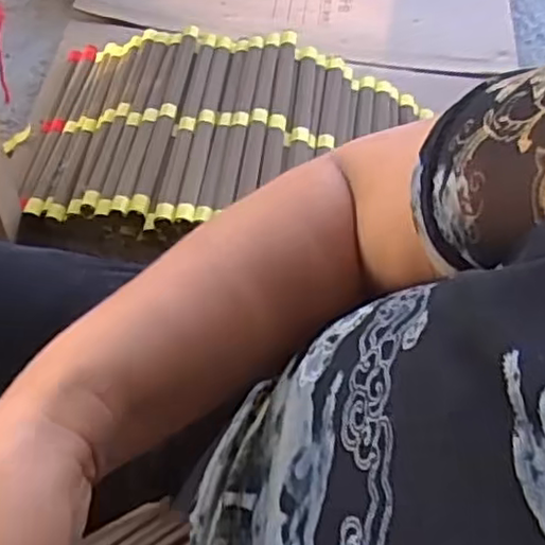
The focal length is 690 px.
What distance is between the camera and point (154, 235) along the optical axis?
799mm

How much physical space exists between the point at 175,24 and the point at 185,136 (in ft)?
1.182

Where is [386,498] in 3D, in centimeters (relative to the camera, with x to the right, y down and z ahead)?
(3.0, 6.1, 21.4)

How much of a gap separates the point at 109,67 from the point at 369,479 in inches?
33.60

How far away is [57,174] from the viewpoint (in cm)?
87.9

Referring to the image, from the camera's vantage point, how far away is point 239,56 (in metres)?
0.910

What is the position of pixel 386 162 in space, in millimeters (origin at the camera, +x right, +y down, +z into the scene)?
(50, -51, 322)

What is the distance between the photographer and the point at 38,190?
86.7 centimetres

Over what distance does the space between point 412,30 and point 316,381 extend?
102.6 centimetres

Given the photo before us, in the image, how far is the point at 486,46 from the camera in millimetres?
1145

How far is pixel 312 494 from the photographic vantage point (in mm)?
236

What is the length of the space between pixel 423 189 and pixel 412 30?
0.972 m

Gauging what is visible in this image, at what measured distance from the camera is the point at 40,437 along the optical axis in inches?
8.79

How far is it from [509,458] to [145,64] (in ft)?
2.680

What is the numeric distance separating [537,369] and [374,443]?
0.200ft

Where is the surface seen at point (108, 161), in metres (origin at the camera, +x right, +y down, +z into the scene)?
(-0.205, -0.138, 0.838)

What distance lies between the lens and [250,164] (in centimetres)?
84.2

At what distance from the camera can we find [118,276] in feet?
1.414
